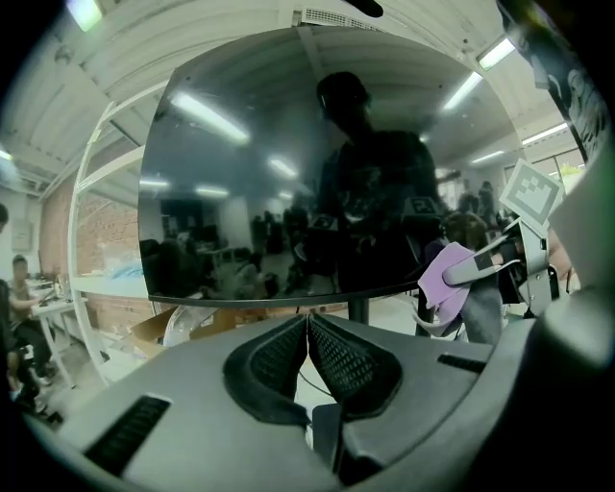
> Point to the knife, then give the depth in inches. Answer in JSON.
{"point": null, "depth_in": null}
> Distance from pixel [304, 234] to pixel [287, 138]? Use inches. Answer in JSON.
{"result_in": 5.9}
